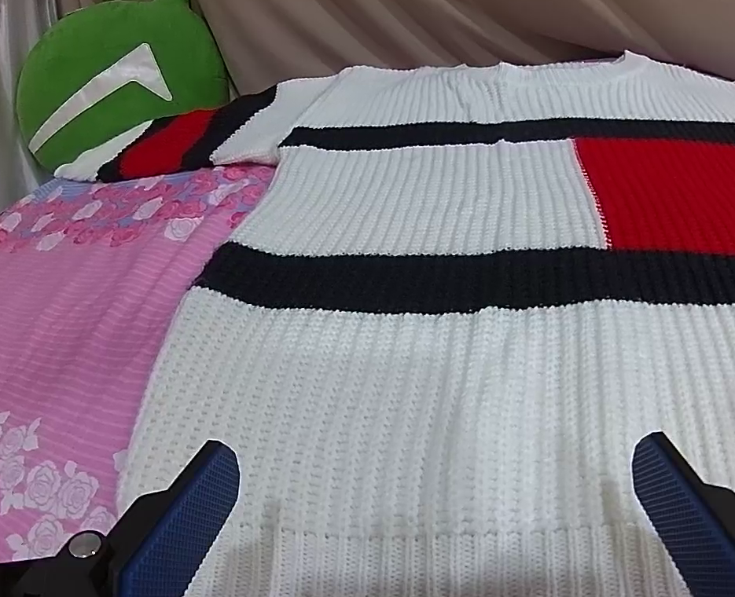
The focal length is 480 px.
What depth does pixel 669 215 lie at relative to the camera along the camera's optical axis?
0.235 m

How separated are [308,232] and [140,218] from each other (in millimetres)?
160

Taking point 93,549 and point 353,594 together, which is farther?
point 353,594

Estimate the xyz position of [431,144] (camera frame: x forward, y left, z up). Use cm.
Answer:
(34.9, -4.6, 11.6)

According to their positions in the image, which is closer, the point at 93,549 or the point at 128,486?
the point at 93,549

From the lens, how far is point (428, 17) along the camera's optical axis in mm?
558

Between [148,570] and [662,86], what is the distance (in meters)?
0.521

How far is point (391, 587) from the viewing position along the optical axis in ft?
0.385

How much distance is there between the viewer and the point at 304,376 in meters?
0.181

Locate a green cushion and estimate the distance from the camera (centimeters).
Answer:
[112, 95], 59.6 centimeters

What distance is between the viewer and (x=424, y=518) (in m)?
0.131

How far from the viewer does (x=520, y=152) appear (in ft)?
1.056

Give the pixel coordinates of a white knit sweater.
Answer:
(512, 401)

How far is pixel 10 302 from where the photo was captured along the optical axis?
28.2cm

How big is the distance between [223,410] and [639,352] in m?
0.157

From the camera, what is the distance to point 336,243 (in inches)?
10.19

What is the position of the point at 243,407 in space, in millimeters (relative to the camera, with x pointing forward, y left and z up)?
(172, 46, -39)

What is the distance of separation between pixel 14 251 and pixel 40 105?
1.206 feet

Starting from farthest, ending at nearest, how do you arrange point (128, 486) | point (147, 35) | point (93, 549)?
point (147, 35)
point (128, 486)
point (93, 549)
